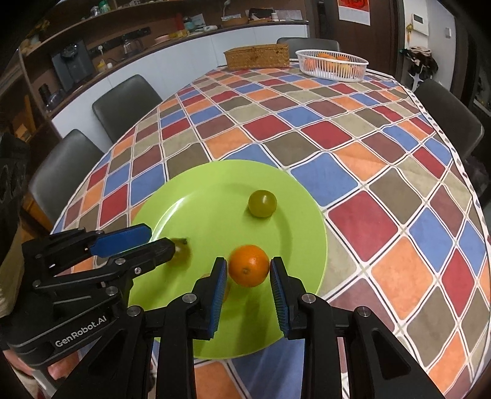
the green tomato at [261, 204] aperture needed (inches) = 1.1
less depth (the green plate at [202, 205] vs the green tomato at [261, 204]) = green tomato
the orange fruit at [248, 262] vs the white slatted basket at [334, 69] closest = orange fruit
